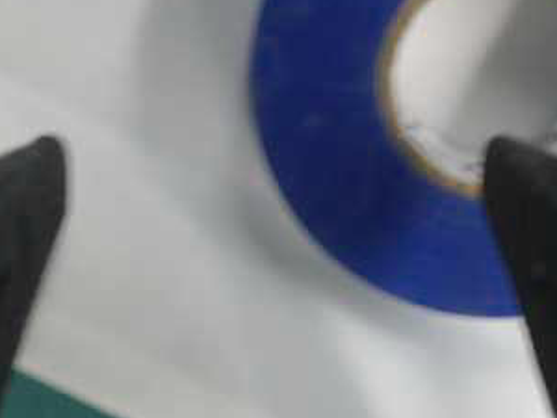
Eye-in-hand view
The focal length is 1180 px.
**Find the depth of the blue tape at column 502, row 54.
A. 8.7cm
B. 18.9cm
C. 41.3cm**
B

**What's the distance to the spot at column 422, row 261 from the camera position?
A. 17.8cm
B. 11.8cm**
A

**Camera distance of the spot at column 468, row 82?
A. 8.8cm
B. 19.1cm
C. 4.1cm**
B

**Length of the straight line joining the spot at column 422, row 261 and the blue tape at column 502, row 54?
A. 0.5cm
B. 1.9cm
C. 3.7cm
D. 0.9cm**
C

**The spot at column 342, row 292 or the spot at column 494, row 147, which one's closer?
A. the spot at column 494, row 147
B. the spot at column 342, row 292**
A

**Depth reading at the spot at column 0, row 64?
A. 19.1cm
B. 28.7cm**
A

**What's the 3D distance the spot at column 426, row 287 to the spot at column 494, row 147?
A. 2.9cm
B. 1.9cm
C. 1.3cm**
A

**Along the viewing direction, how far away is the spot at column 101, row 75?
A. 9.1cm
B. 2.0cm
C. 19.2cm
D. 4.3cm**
C

